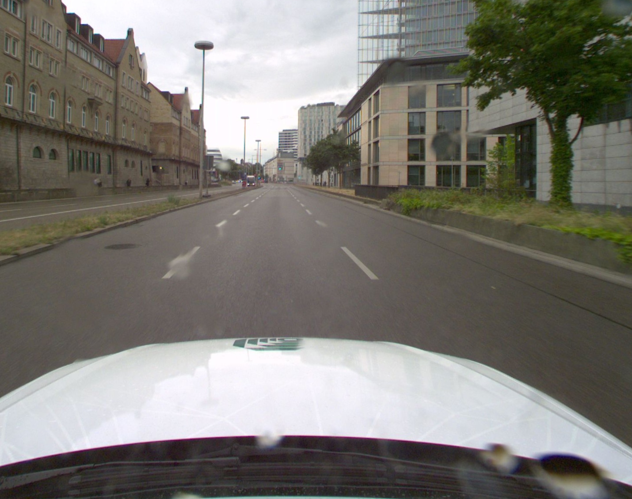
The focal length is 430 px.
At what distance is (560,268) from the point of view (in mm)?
7636

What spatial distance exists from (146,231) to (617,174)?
63.1 feet

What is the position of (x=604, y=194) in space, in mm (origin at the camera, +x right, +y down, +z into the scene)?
(12421, -2561, 20397)

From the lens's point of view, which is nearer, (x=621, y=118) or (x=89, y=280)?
(x=89, y=280)

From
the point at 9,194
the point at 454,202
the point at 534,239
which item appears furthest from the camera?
the point at 9,194

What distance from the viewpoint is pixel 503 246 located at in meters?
9.58

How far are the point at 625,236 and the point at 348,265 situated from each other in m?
4.10

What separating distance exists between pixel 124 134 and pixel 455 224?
51983 mm

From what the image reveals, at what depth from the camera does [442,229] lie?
12814mm

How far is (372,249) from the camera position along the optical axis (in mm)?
9312

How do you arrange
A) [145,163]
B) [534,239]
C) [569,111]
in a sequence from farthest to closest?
1. [145,163]
2. [569,111]
3. [534,239]

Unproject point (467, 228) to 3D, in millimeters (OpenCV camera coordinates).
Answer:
(3932, -632, 12071)

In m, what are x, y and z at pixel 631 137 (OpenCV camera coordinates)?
(12.61, -4.60, 18.62)

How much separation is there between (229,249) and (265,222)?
573 centimetres

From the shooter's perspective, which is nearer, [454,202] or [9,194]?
[454,202]

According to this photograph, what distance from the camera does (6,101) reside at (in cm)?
2944

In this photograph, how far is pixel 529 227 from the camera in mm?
9467

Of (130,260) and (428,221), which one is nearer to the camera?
(130,260)

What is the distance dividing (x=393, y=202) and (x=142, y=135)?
176 feet

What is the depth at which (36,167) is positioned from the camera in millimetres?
33397

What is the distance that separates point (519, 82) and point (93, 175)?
4407 cm

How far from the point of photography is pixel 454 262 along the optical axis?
26.6 ft

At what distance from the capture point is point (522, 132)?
28090 mm
